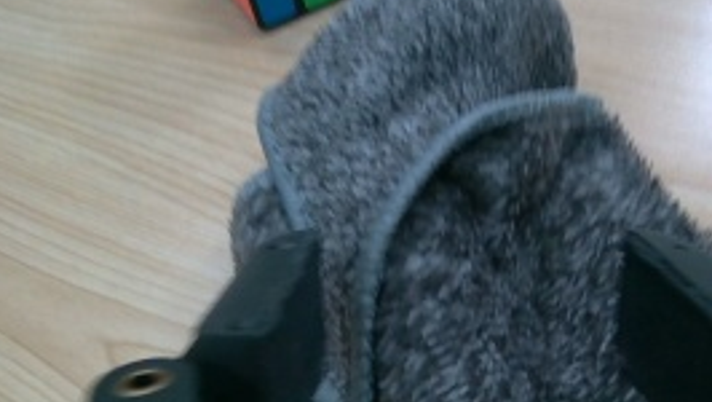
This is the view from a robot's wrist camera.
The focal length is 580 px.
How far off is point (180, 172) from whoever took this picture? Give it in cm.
About 20.5 cm
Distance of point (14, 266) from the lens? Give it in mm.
About 192 mm
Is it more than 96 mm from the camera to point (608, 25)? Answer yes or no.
Yes
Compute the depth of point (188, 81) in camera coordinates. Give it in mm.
About 237 mm
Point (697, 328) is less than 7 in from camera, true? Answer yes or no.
Yes
